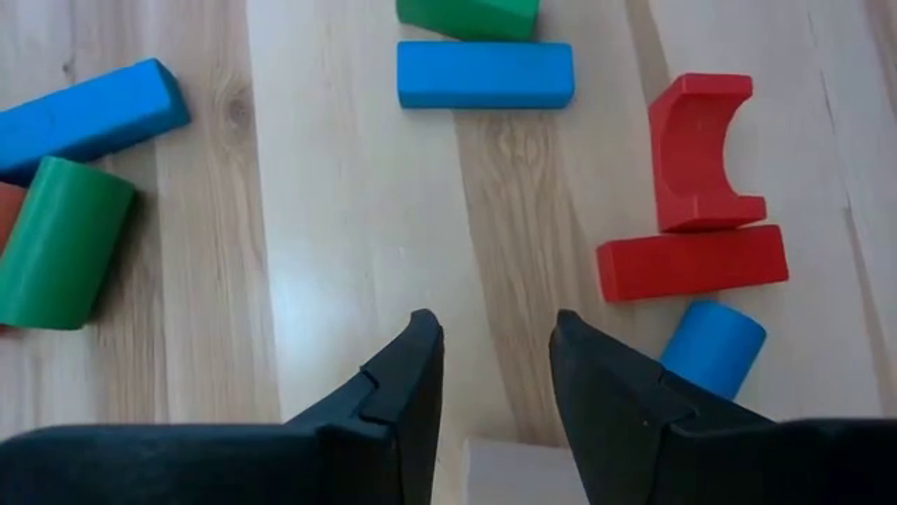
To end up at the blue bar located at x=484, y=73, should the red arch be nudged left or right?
left
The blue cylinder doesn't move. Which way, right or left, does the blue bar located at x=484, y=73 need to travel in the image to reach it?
right
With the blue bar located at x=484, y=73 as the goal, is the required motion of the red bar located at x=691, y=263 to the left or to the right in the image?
left
